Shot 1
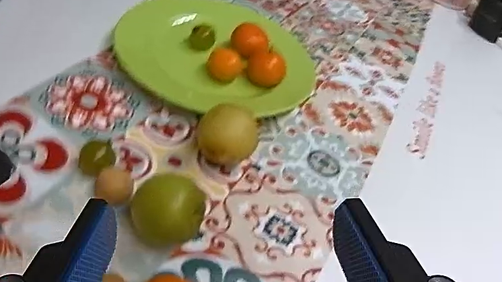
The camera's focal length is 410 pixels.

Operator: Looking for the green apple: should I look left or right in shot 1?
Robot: Left
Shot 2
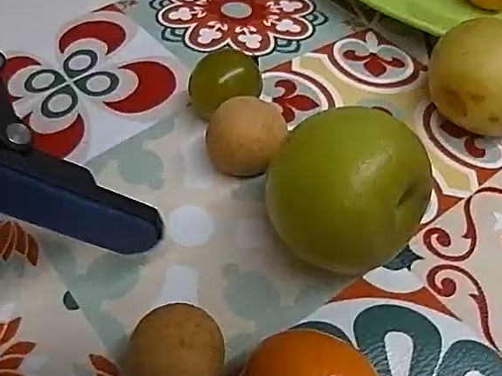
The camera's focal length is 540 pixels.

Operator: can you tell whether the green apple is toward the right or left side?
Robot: Right
